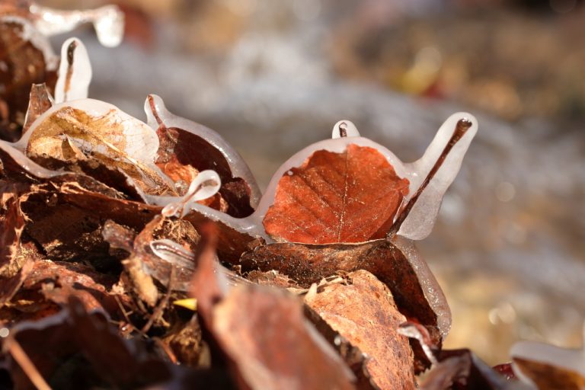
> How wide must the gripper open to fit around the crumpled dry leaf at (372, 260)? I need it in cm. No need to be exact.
5
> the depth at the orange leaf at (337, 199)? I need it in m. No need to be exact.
0.34
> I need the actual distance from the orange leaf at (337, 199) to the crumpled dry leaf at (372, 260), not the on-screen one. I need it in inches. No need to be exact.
1
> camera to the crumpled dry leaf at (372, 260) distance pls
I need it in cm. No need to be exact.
35
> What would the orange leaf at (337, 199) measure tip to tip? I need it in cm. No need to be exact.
5
